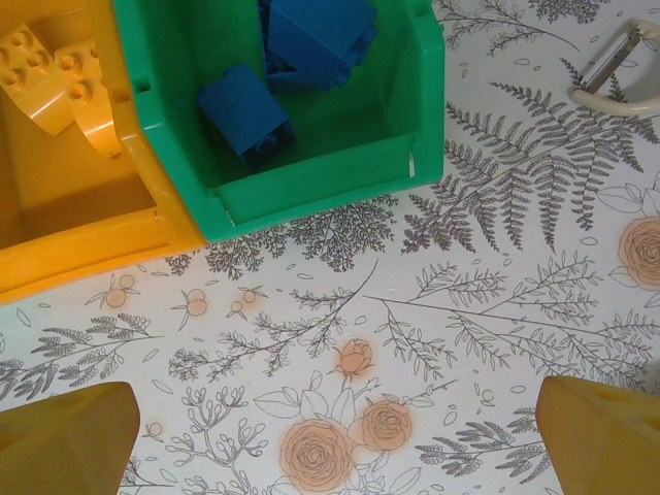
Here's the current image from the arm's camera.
The approach depth from the fingertips to the orange container at <84, 213> is about 0.147 metres.
If you compare the blue lego at <251, 119> and the green container at <193, 36>, the one nearest the gripper jaws is the blue lego.
Centering the tool tip on the orange container at <84, 213> calls for a sideways translation of 0.143 metres left.
